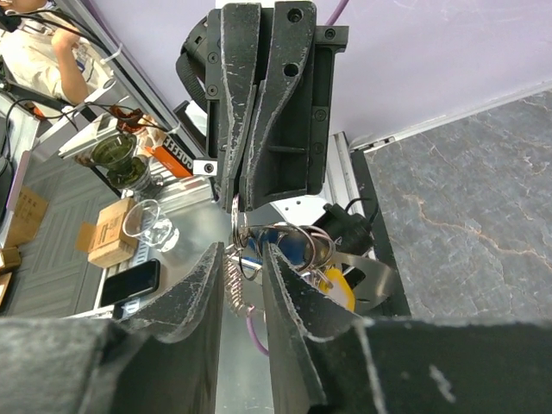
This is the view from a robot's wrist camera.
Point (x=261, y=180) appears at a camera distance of 156 mm.
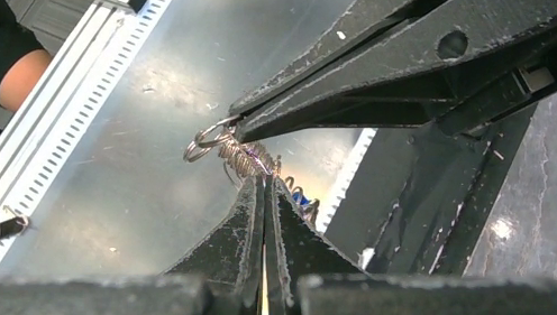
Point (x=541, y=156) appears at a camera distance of 497 mm.
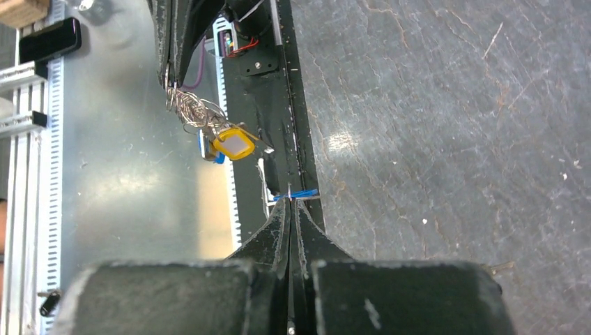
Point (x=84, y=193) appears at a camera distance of 565 mm.
